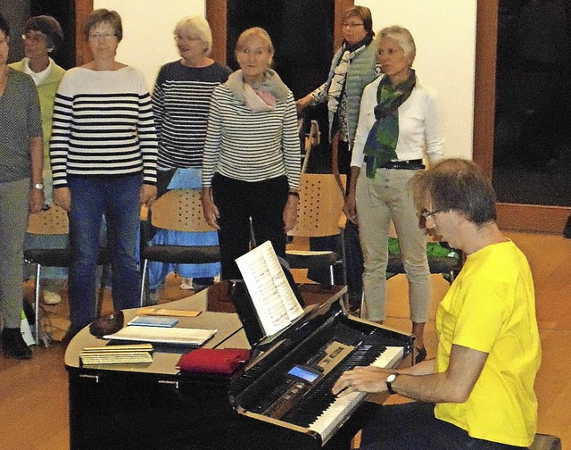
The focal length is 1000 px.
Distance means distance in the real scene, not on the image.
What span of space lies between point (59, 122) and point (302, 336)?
212cm

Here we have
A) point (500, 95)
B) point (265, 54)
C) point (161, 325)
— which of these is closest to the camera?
point (161, 325)

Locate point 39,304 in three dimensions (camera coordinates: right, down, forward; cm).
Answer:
(-130, 42, 528)

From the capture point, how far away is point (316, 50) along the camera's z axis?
8203mm

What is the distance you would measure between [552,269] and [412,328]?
6.63 feet

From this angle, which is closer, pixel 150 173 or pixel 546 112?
pixel 150 173

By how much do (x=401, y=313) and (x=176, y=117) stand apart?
5.43 ft

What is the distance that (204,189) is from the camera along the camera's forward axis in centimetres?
455

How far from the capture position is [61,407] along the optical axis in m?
4.11

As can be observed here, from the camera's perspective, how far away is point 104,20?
14.7 ft

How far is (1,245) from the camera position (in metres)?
4.66

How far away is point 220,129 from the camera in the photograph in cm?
450

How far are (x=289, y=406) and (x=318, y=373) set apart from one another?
0.76 feet

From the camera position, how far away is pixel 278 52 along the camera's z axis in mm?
8320

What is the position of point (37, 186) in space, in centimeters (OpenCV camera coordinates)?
(-115, -18, 464)

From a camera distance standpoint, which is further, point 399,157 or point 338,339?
point 399,157

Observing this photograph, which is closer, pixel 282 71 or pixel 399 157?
pixel 399 157

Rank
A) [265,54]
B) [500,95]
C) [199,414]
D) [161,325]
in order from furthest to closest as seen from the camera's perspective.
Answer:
[500,95]
[265,54]
[161,325]
[199,414]

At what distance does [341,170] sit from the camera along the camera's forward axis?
6.18 metres

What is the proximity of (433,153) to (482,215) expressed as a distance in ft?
7.12

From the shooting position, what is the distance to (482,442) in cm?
241

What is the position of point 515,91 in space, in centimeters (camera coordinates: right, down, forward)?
(182, -105, 791)

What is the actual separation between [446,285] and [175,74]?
2.20 meters
